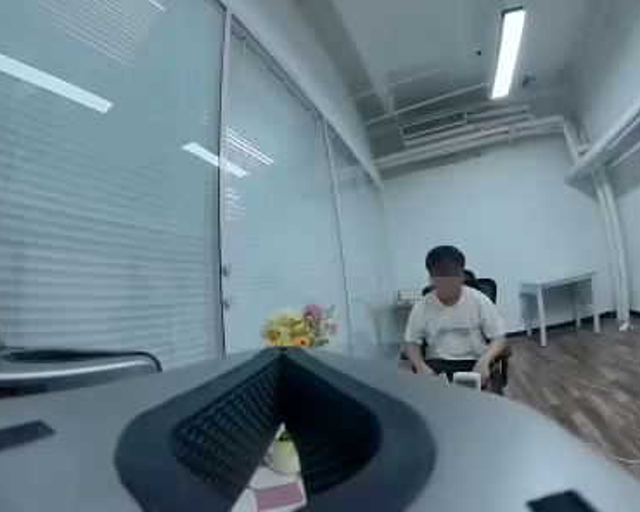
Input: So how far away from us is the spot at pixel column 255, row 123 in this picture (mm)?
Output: I'd estimate 1006 mm.
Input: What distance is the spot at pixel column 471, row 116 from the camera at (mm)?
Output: I'd estimate 3062 mm.
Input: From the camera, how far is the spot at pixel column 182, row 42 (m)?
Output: I'd say 0.634 m.
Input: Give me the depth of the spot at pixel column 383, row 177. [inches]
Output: Roughly 157.1 in from the viewpoint.
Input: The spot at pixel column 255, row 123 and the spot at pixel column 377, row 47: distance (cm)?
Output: 220.0 cm
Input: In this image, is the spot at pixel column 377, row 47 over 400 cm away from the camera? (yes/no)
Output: no
